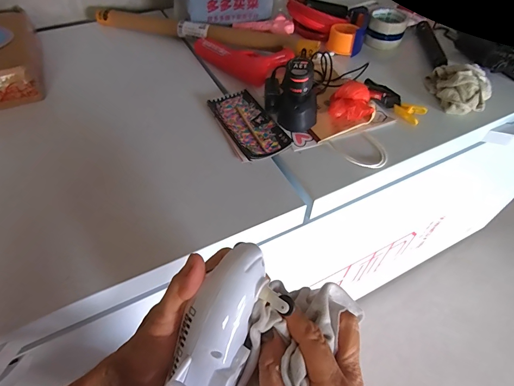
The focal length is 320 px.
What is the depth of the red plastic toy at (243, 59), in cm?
69.8
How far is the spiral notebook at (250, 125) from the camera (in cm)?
57.7
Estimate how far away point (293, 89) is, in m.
0.51
